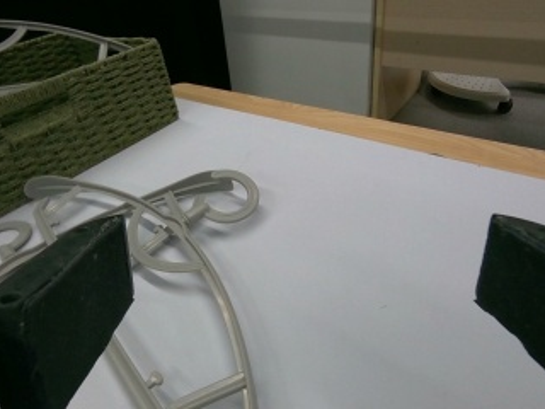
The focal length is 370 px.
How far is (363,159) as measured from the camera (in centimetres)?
43.3

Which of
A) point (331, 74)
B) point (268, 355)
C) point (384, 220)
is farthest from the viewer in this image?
point (331, 74)

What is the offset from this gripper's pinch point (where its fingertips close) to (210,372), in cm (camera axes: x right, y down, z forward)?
(-5.0, 10.7, 13.7)

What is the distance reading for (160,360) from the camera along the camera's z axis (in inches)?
10.24

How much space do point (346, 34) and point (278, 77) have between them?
39.7 centimetres

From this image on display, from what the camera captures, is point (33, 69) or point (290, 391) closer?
point (290, 391)

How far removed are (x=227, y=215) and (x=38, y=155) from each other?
252mm

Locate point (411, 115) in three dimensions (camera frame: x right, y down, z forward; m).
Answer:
(0.663, -0.428, 1.770)

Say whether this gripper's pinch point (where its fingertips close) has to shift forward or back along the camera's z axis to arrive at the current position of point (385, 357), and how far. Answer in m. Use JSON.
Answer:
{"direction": "forward", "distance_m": 0.132}

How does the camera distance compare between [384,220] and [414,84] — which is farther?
[414,84]

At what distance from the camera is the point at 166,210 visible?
0.400 meters

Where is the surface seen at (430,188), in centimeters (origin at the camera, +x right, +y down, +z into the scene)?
(16.1, -1.7, 37.8)

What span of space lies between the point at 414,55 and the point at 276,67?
2.006 ft

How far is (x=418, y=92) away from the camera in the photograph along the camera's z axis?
1955mm

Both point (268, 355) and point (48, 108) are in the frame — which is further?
point (48, 108)

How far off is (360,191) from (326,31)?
1297mm

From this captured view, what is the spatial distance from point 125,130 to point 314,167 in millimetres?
273

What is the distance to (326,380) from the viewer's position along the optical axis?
0.237 metres

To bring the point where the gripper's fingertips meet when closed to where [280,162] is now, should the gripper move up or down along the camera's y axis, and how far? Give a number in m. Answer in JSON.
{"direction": "up", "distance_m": 0.057}

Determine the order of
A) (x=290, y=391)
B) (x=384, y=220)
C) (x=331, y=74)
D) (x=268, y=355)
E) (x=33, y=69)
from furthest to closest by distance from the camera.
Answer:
1. (x=331, y=74)
2. (x=33, y=69)
3. (x=384, y=220)
4. (x=268, y=355)
5. (x=290, y=391)

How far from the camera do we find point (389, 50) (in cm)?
142.3

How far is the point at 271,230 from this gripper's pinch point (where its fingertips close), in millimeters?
243

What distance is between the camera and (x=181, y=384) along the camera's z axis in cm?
24.5

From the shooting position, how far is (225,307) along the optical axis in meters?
0.281

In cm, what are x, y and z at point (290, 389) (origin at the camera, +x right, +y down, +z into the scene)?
(1.1, 11.8, 23.5)

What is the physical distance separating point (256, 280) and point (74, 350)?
0.798 feet

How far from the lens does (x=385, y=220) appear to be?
0.348 m
